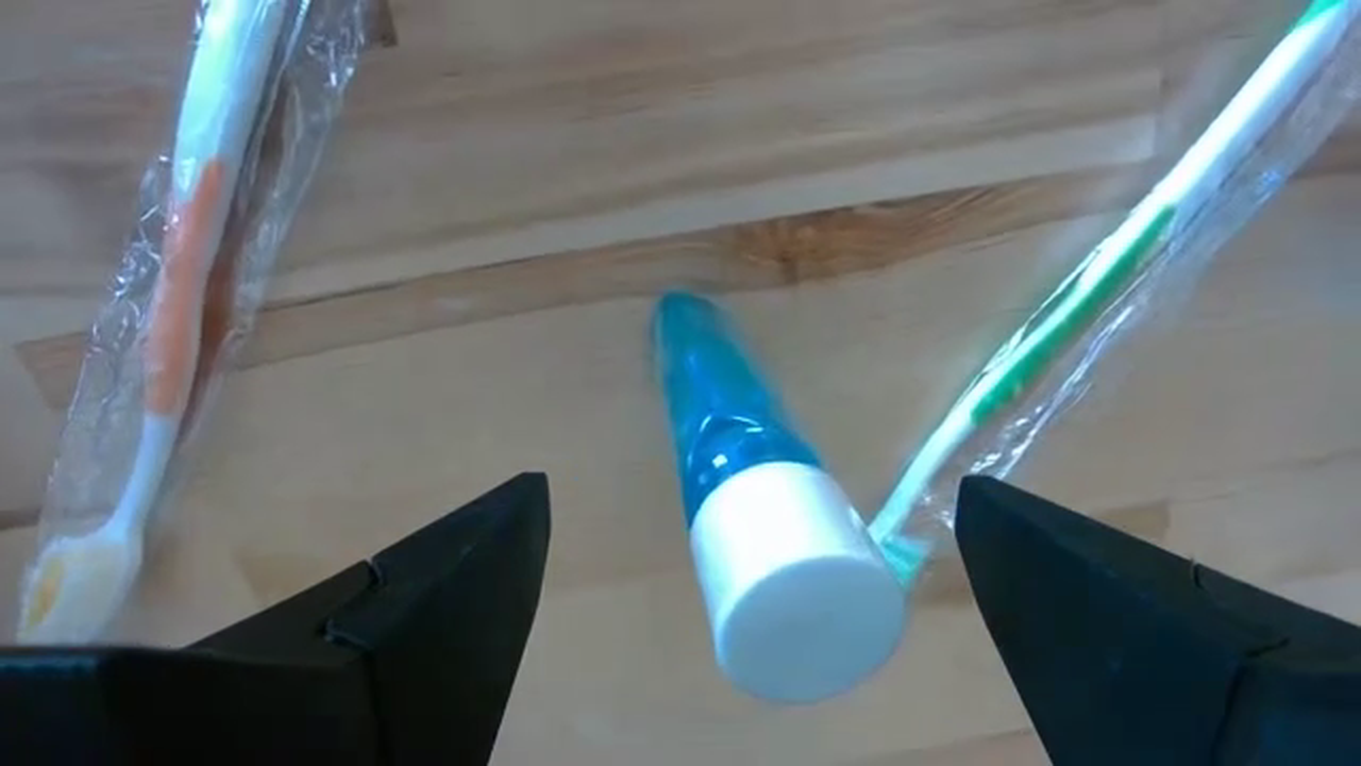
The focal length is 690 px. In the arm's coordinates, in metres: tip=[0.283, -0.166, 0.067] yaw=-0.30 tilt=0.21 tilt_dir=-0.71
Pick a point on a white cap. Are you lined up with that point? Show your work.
White cap: at (749, 558)
Going straight down, the gripper lands at: (748, 509)
Gap right in the picture ≈ -0.009 m
Gap up in the picture ≈ 0.014 m, after correcting for the viewing angle (in raw pixels, the point is below the landing spot)
Picture right, in the arm's axes = (cos(yaw), sin(yaw)) = (cos(-0.30), sin(-0.30)) = (0.955, -0.296)
Picture up, in the arm's axes = (-sin(yaw), cos(yaw)) = (0.296, 0.955)
Move = gap right * picture right + gap up * picture up = -0.009 * (0.955, -0.296) + 0.014 * (0.296, 0.955) = (-0.004, 0.016) m
Goal = tip + move = (0.283, -0.166) + (-0.004, 0.016) = (0.279, -0.150) m
Length of the move = sqrt((-0.004)^2 + 0.016^2) = 0.016 m
Lined up (within 0.02 m)? 0.016 < 0.02, so yes
